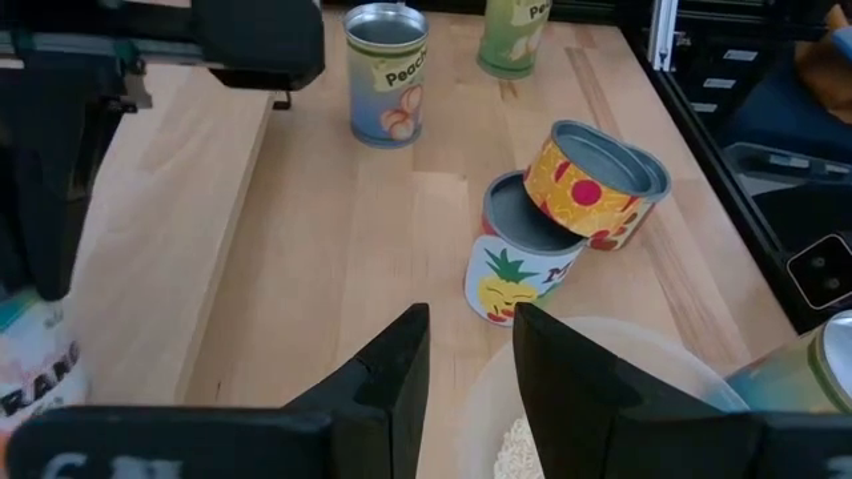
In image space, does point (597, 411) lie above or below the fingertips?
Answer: below
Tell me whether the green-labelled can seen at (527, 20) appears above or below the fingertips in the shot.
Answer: above
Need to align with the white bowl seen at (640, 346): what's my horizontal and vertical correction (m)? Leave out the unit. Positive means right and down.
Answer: [0.110, 0.083]
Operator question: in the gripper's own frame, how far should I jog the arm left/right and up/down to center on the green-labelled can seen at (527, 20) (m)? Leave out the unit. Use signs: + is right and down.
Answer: [0.086, -0.120]
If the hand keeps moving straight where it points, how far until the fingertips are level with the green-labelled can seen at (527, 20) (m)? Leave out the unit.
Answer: 0.384
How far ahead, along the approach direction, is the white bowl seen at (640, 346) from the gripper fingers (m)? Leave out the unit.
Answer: 0.114
